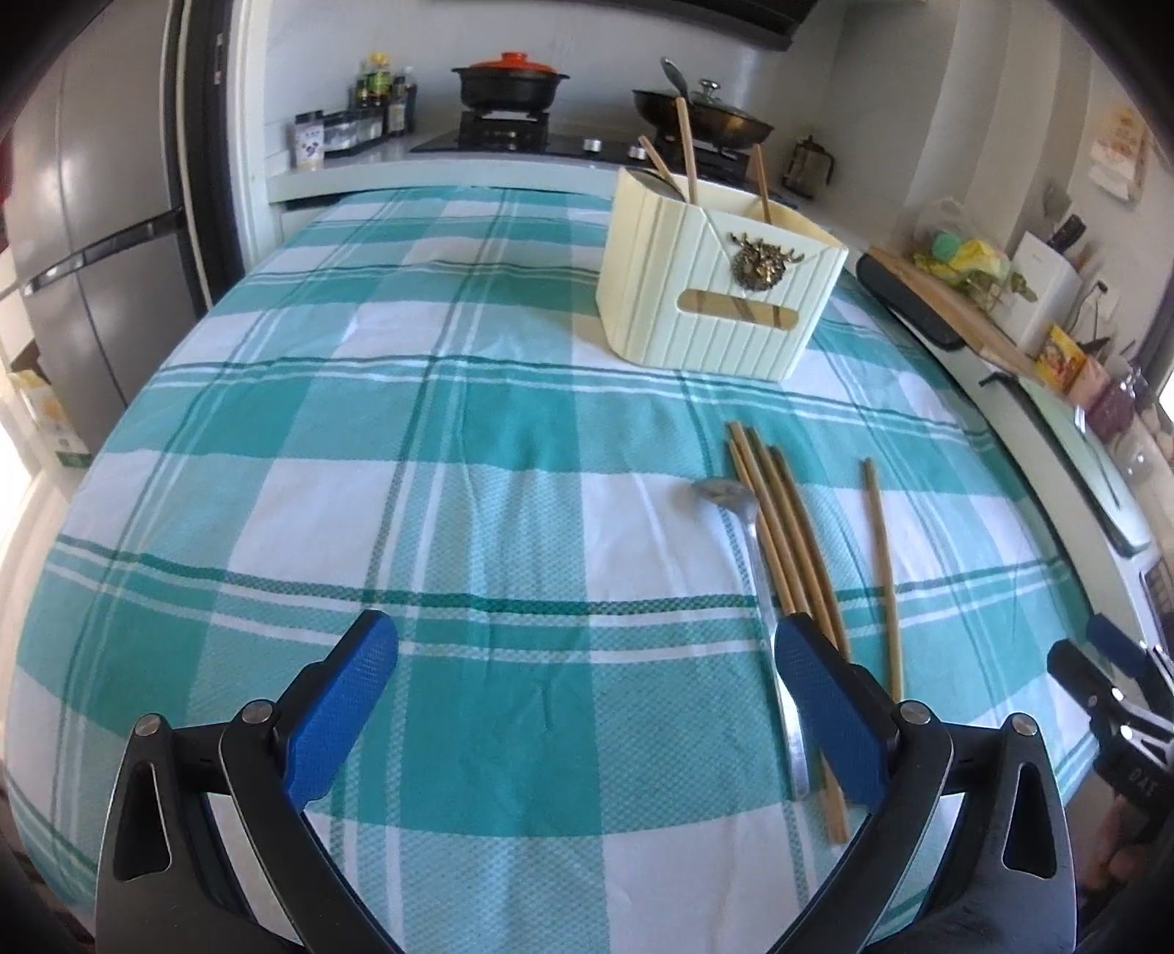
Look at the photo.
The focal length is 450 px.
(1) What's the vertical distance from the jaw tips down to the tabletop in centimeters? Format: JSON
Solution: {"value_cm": 5.7}
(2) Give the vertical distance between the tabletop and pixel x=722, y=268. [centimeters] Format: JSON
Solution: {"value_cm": 8.5}
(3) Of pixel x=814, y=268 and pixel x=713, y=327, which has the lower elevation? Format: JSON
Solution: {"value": "pixel x=713, y=327"}
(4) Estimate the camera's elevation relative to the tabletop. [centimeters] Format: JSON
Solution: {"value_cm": 17.7}
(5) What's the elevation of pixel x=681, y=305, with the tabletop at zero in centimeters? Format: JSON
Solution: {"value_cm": 5.0}
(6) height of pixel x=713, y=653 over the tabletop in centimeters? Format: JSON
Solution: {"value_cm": 0.0}
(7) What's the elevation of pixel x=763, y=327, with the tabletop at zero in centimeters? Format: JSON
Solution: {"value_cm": 4.5}
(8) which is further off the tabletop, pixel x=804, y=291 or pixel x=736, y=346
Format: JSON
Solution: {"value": "pixel x=804, y=291"}
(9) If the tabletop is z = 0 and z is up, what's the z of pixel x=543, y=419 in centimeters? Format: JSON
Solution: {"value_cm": 0.0}
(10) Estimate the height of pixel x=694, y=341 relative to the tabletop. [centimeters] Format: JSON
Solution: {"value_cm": 2.5}
